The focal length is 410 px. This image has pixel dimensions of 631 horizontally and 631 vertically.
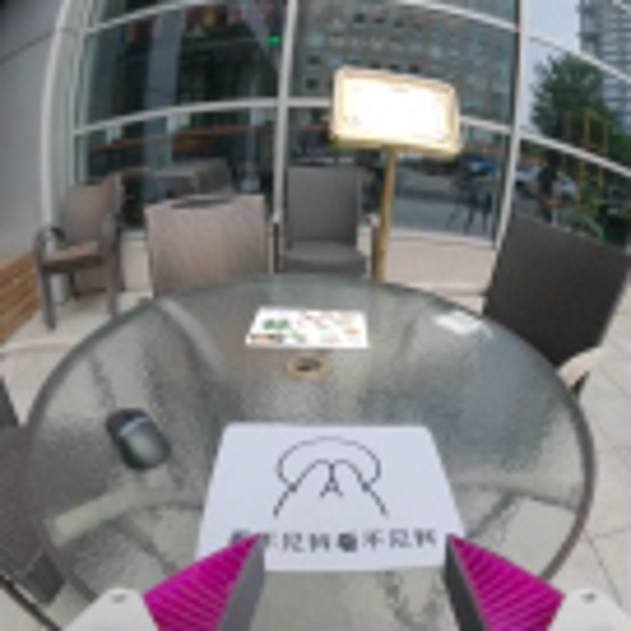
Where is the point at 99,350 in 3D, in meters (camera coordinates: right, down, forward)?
(-0.409, 0.050, 0.690)

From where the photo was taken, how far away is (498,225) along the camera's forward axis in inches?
119.39

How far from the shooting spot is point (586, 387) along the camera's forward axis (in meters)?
1.99

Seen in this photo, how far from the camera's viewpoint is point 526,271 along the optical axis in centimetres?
131.6

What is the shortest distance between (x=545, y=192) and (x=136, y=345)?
3537 millimetres

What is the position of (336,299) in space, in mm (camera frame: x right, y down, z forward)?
(46, -38, 907)

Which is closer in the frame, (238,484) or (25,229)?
(238,484)

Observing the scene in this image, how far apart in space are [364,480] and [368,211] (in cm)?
313.9

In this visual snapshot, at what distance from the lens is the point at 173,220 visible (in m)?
1.50

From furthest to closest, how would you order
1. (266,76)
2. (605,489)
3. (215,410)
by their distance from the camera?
(266,76) → (605,489) → (215,410)

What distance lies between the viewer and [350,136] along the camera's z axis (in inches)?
47.66

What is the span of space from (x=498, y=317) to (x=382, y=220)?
553 mm

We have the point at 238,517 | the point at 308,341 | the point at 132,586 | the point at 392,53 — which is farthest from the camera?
the point at 392,53

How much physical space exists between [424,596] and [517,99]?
339.7 cm

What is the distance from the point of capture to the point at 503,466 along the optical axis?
439 millimetres

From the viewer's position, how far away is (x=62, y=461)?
42.5 cm

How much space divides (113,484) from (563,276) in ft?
4.57

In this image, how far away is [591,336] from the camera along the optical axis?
3.630ft

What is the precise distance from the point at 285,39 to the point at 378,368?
2.83 meters

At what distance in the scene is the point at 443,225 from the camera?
10.871ft

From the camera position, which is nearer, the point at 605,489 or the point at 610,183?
the point at 605,489

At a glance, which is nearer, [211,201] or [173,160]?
[211,201]

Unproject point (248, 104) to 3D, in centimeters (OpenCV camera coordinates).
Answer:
(-52.8, -162.0, 274.8)
